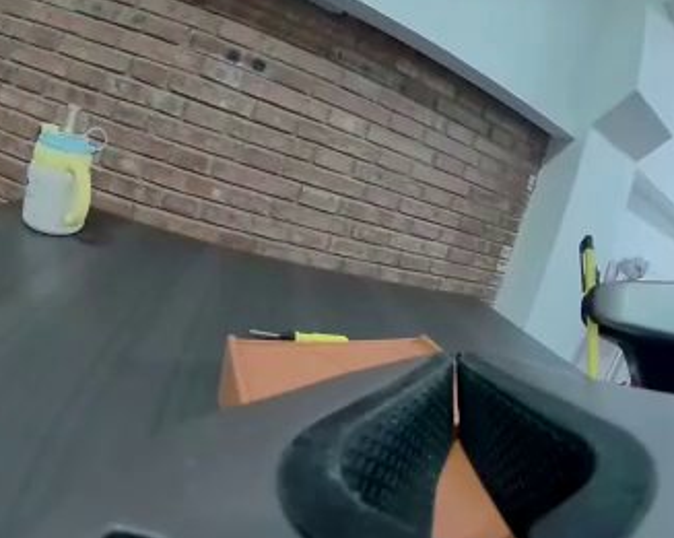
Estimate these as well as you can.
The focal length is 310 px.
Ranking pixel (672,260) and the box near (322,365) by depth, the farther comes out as pixel (672,260).
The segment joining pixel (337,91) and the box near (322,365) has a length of seven hundred fifty-four millimetres.
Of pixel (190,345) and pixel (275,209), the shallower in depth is pixel (190,345).
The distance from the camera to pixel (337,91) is eight hundred two millimetres.
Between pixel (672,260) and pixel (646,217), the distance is seven hundred eighty-seven millimetres.
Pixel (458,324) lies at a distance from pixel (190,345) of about five hundred thirty-nine millimetres.
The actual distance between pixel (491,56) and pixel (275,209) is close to seven hundred eighty-four millimetres.
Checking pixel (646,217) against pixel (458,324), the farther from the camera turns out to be pixel (646,217).
